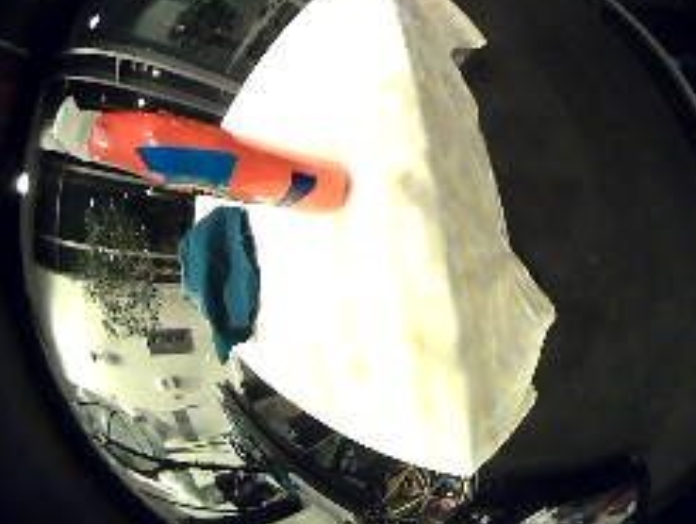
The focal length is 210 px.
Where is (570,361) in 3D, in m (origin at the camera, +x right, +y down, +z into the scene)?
(0.714, 0.408, 0.469)

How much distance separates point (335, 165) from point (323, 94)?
13.5 cm

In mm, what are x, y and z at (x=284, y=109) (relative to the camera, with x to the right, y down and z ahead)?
(-119, -240, 301)

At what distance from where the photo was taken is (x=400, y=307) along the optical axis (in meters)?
0.164

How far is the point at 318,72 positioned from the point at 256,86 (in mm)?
329

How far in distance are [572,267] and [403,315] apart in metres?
0.726

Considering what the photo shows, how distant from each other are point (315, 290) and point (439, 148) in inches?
7.36

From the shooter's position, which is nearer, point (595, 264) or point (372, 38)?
point (372, 38)

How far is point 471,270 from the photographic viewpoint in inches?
6.29

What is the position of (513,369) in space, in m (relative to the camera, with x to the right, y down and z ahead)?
(0.191, 0.148, 0.209)

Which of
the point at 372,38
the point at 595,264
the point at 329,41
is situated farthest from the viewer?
the point at 595,264

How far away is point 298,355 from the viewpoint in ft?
0.920

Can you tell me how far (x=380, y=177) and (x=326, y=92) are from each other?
16.4 cm

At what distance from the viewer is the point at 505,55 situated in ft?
1.527

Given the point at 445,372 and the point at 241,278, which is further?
the point at 241,278

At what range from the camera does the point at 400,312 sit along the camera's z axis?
0.164m

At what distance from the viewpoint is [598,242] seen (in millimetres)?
382

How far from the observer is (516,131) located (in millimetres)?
524

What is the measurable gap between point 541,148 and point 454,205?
28.88 inches

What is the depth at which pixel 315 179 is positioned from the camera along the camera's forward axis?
16.1 centimetres

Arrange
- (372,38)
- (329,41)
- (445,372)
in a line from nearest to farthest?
1. (445,372)
2. (372,38)
3. (329,41)

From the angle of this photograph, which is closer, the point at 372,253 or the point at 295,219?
the point at 372,253

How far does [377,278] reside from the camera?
0.177 metres
